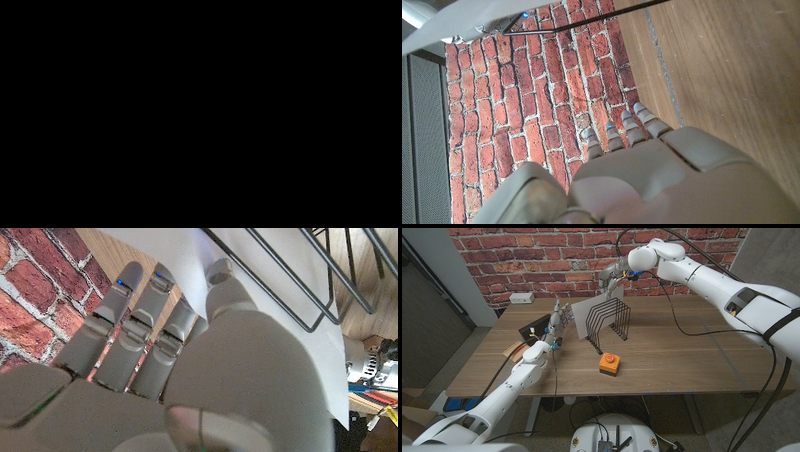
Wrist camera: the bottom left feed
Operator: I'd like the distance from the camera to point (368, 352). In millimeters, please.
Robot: 335 mm from the camera.
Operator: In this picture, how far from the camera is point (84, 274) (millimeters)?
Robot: About 436 mm from the camera.
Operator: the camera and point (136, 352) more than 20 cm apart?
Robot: No
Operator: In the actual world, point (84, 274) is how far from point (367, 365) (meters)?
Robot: Estimated: 0.529 m.
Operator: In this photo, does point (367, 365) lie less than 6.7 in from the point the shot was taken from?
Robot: No
